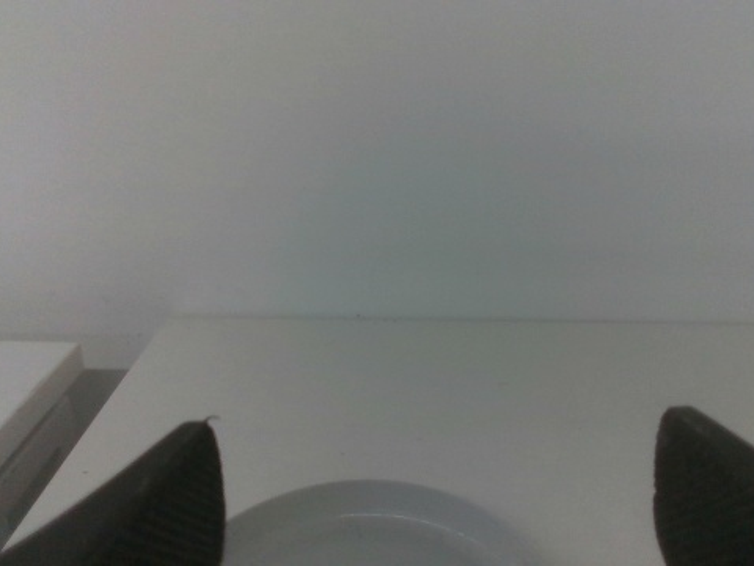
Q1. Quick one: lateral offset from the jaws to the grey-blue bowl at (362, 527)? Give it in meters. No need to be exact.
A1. left 0.03m

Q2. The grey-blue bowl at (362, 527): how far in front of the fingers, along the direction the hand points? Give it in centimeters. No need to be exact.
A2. 22cm

